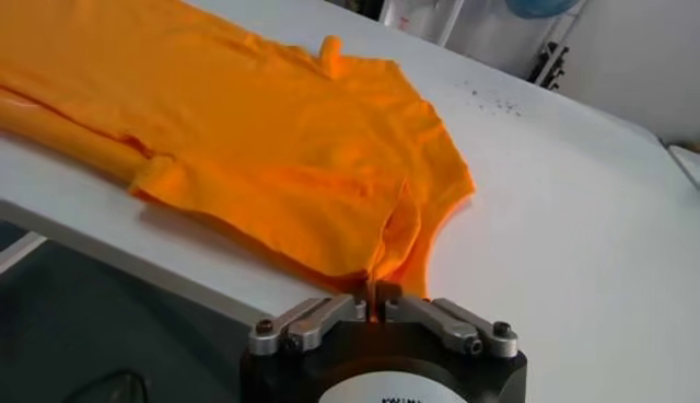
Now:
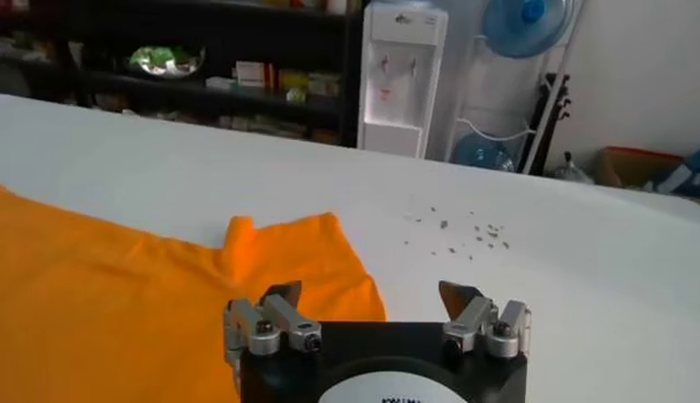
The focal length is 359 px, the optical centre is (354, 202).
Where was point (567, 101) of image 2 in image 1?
[560, 72]
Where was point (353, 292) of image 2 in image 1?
[417, 104]
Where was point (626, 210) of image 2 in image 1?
[600, 122]
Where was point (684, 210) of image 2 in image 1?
[637, 133]
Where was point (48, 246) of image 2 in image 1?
[176, 19]
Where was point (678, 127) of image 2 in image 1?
[640, 122]
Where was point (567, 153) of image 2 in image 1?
hidden
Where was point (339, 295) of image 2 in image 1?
[407, 103]
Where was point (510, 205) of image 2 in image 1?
[521, 96]
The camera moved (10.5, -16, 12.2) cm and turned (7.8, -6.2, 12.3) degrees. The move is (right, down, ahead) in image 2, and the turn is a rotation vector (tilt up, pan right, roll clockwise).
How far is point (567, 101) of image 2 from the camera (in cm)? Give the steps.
Match in image 1: (560, 72)
Lens distortion: small
Corrected for the turn = (560, 72) rotated by (-7.8, 6.2, -12.3) degrees = (574, 73)
Shift in y = 73 - 101 = -28 px
Pixels from centre = 73 - 202 = -129 px
Depth = (focal length · move down - pixels from centre · move ahead) / shift = (359 · (-16) - (-129) · 12.2) / (-28) = (-5744 - (-1573.8)) / (-28) = -4170.2 / (-28) = 148.9 cm
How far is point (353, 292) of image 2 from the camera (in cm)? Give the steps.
Match in image 1: (417, 104)
Lens distortion: small
Corrected for the turn = (417, 104) rotated by (-7.8, 6.2, -12.3) degrees = (438, 138)
Shift in y = 138 - 292 = -154 px
Pixels from centre = 138 - 202 = -64 px
Depth = (focal length · move down - pixels from centre · move ahead) / shift = (359 · (-16) - (-64) · 12.2) / (-154) = (-5744 - (-780.8)) / (-154) = -4963.2 / (-154) = 32.2 cm
